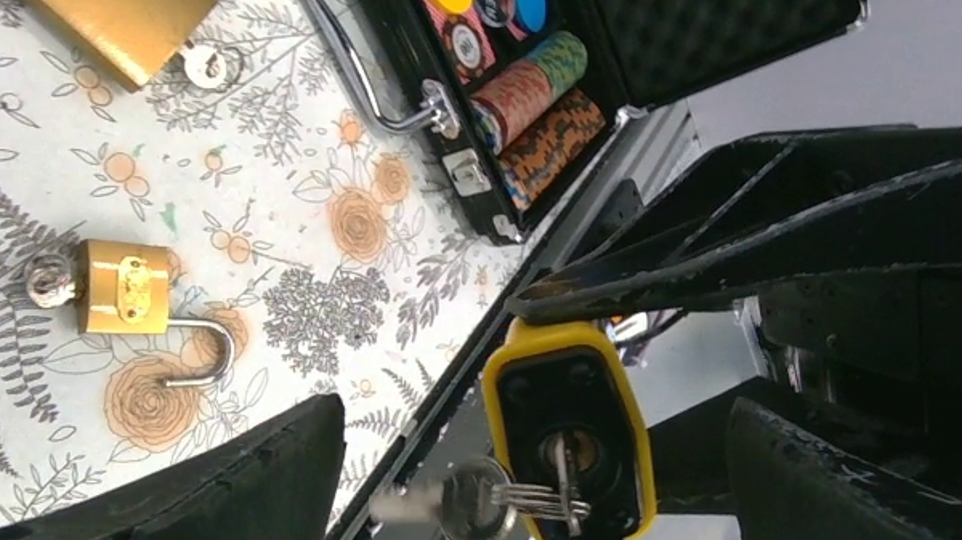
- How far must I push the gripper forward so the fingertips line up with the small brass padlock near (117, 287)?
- 10.2 centimeters
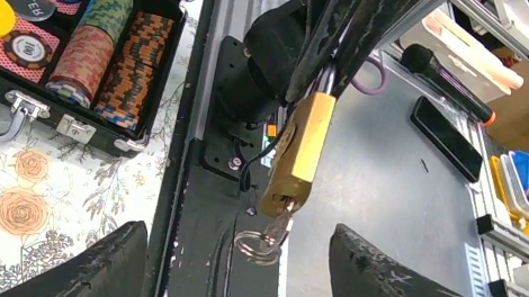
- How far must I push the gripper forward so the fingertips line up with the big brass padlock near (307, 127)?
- 2.2 centimeters
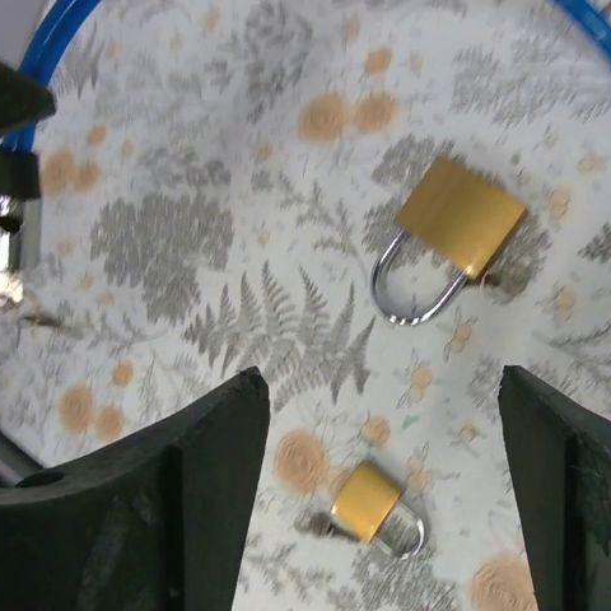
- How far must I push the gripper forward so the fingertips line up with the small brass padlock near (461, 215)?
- 16.8 centimeters
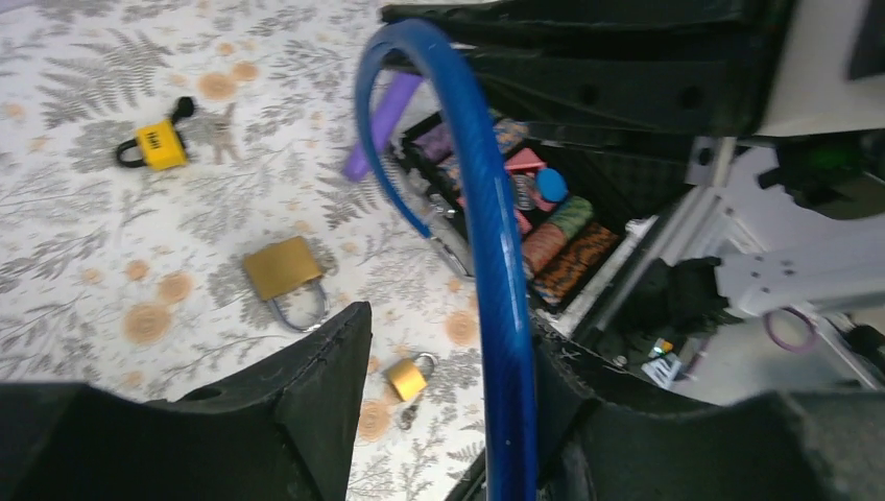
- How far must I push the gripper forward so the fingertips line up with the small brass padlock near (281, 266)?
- 21.3 centimeters
